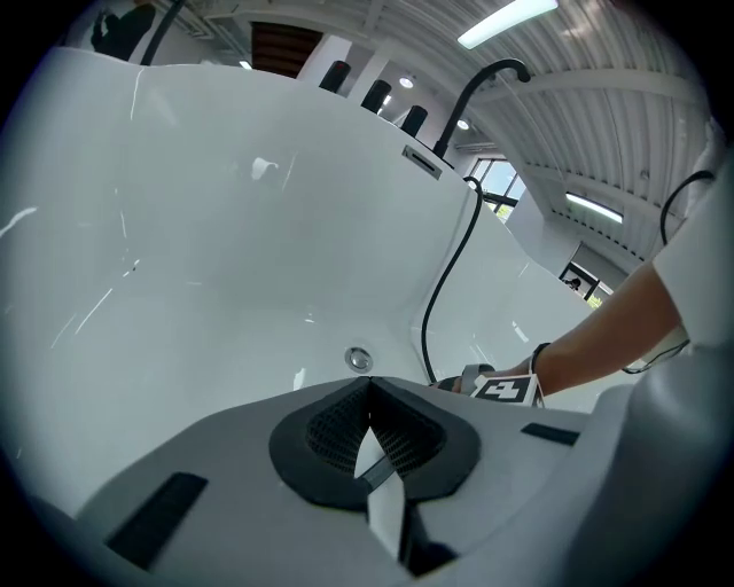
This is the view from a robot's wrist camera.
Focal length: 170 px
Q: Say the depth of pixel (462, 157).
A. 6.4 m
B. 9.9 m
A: A
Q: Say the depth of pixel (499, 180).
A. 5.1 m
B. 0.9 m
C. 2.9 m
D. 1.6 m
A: A
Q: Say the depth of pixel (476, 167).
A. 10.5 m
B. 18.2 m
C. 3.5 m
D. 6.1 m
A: D
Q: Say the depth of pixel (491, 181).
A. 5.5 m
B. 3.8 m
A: A
